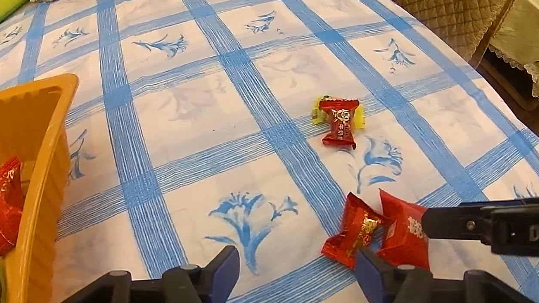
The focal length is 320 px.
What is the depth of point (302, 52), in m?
0.322
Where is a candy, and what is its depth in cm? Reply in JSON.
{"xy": [360, 219], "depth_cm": 20.5}
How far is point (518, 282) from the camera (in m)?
0.207
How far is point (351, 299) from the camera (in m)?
0.193
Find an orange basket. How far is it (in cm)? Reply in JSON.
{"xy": [24, 110], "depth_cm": 18.1}
